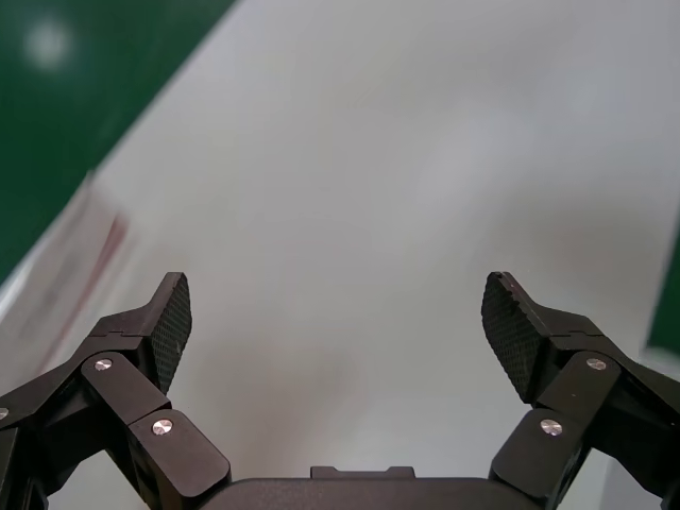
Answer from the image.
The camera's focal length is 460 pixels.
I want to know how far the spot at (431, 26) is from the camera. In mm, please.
528
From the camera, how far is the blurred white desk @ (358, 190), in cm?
45.5
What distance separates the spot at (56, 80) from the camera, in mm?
487
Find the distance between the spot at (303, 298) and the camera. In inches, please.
16.3
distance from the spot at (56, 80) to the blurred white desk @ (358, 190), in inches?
14.1
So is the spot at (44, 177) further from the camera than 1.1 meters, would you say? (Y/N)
N
